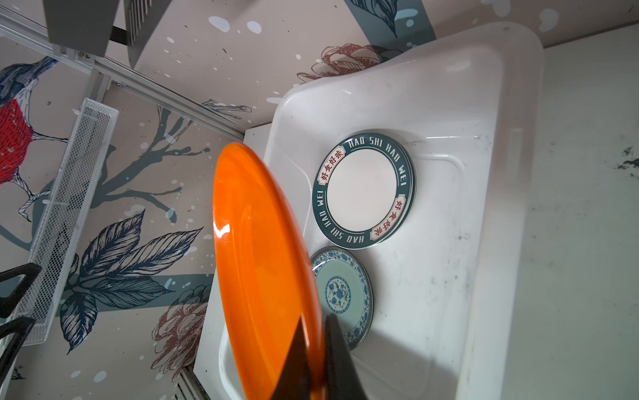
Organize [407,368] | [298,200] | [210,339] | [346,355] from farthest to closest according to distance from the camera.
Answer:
1. [210,339]
2. [298,200]
3. [407,368]
4. [346,355]

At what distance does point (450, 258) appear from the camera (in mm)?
290

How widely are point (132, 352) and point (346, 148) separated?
0.765 m

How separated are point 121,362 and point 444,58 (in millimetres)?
916

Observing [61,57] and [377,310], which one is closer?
[377,310]

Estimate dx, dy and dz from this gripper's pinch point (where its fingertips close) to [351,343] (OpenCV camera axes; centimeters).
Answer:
(5.1, 15.6, 24.2)

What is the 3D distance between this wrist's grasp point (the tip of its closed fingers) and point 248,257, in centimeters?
8.7

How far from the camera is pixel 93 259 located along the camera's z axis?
546mm

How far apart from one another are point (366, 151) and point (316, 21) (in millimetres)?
197

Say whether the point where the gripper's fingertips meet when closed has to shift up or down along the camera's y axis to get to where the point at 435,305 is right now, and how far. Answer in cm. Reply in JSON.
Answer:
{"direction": "down", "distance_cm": 8.1}

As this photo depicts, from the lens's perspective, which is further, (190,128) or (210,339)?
(190,128)

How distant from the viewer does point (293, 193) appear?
402 mm

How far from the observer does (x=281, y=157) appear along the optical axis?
0.374m

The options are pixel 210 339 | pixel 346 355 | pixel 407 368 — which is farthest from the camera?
pixel 210 339

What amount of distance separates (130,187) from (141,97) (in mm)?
225

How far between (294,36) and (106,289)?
0.709m

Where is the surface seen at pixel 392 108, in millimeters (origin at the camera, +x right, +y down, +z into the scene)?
(101, -112, 304)

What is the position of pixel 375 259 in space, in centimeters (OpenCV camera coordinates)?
(9.1, 9.3, 35.8)

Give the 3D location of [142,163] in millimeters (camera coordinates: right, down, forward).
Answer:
(-476, -83, 604)

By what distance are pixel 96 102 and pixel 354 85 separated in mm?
530

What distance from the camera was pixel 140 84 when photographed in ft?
1.863

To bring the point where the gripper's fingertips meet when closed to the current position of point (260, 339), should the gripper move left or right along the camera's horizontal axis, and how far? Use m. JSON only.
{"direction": "left", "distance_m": 0.040}

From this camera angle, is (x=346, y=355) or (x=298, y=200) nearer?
(x=346, y=355)

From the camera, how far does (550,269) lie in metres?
0.234

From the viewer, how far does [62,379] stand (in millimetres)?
518

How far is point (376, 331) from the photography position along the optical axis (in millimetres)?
335

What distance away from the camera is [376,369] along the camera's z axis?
0.323m
